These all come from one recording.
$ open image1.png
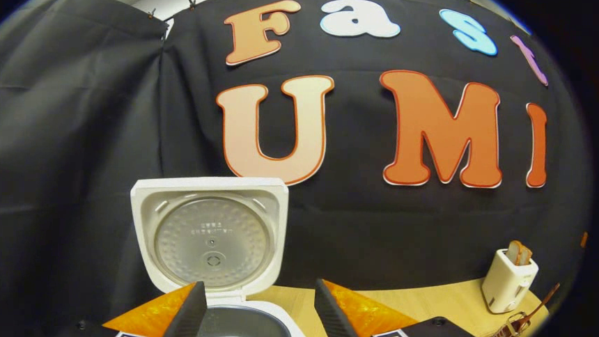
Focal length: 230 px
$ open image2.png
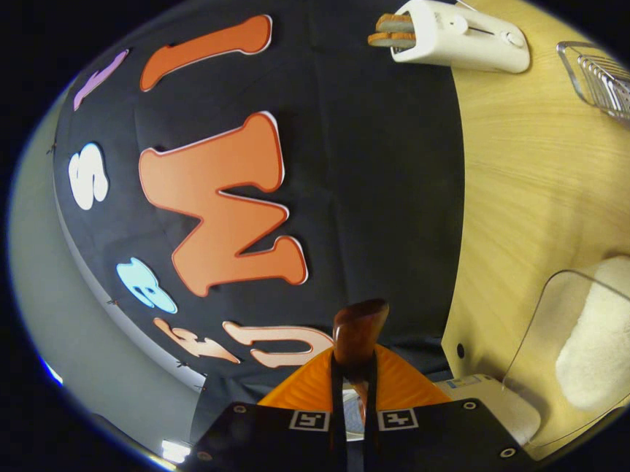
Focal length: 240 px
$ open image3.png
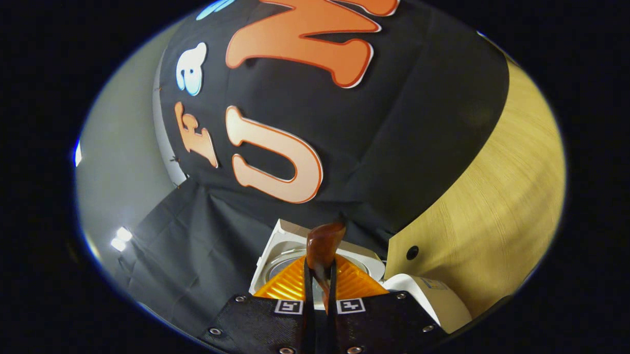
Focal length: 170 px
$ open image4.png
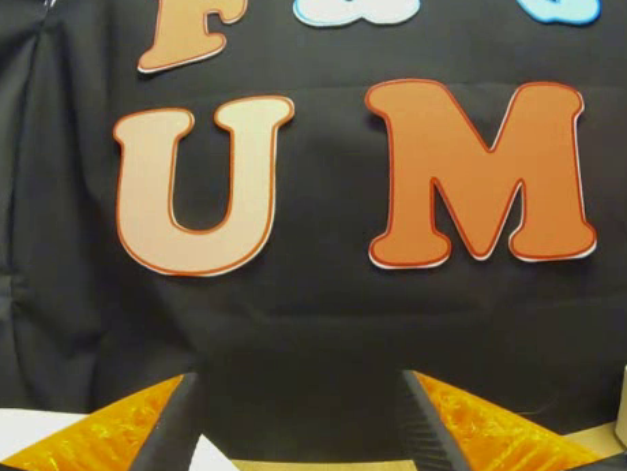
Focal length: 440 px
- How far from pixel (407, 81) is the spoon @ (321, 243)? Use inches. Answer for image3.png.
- 12.8 inches
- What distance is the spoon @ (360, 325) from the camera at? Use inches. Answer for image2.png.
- 3.9 inches
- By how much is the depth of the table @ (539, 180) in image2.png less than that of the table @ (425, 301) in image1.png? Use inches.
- 10.9 inches
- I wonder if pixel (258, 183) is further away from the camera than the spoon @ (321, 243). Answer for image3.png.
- Yes
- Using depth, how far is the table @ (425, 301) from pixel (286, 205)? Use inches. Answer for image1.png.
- 23.3 inches
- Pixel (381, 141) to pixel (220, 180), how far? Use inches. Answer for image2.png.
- 12.1 inches
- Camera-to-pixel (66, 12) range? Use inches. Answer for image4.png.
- 26.0 inches
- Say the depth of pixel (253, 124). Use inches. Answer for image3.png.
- 14.9 inches
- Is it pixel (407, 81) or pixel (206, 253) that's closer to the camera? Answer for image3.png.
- Pixel (407, 81)
